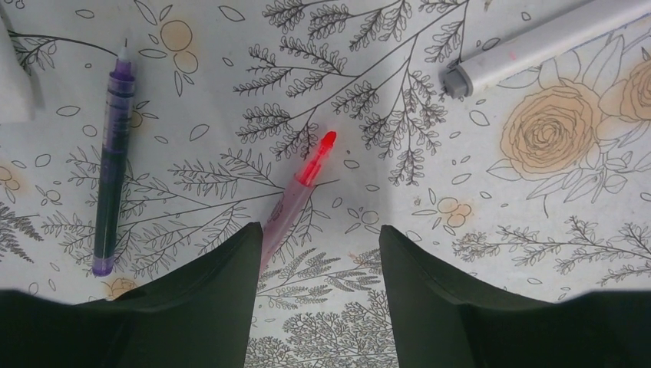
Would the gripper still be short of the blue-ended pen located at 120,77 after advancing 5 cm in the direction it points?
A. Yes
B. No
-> B. No
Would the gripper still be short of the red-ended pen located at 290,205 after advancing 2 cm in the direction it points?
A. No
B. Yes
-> A. No
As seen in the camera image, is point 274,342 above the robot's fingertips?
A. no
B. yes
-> A. no
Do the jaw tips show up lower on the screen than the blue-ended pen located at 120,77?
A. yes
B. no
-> A. yes
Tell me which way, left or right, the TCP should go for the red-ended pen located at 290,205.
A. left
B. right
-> A. left
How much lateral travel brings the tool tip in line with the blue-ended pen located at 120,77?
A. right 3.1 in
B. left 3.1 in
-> B. left 3.1 in
